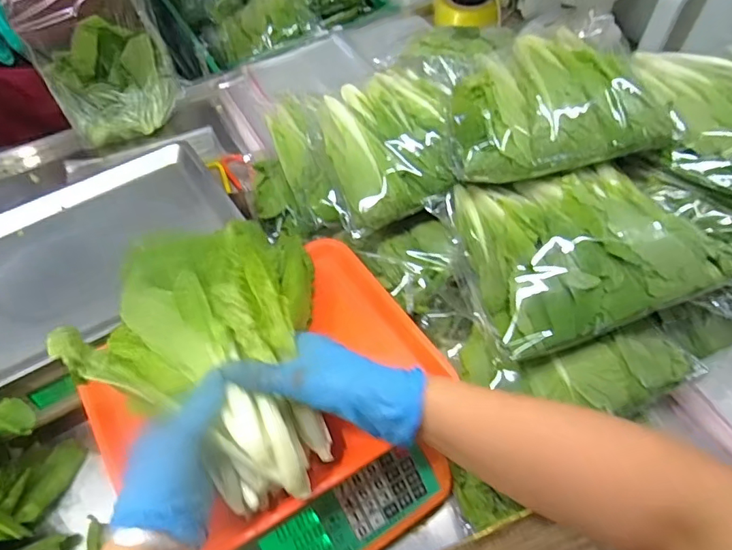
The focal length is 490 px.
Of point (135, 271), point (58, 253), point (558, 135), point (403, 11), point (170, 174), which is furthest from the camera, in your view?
point (403, 11)

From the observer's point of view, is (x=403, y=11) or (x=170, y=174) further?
(x=403, y=11)

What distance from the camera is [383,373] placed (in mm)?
337

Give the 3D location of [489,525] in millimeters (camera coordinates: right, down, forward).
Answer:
(114, 232, 445)

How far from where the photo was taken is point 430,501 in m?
0.472

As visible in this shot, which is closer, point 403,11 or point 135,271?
point 135,271

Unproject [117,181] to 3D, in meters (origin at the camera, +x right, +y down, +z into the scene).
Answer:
(-0.326, -0.121, 0.643)

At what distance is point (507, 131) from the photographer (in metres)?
0.507

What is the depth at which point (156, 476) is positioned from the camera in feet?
0.968

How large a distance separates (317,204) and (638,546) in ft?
1.477

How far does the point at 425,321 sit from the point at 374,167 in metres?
0.174

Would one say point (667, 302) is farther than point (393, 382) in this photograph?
Yes

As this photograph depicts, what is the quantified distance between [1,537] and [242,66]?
0.814 metres

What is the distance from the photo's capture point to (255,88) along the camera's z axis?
0.910m

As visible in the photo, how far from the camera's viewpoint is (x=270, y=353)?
0.375 metres

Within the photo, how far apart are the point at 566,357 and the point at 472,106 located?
0.272 meters

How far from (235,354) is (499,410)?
0.195 m

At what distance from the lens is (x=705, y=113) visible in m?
0.512

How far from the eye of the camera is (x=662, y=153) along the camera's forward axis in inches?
20.46

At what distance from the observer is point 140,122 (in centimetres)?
79.3

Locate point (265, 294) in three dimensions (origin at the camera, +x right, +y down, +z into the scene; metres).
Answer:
(-0.078, 0.015, 0.378)

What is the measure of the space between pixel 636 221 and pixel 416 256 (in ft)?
0.690

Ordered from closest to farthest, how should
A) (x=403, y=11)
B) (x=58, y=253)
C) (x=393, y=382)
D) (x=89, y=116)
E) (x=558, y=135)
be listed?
1. (x=393, y=382)
2. (x=558, y=135)
3. (x=58, y=253)
4. (x=89, y=116)
5. (x=403, y=11)
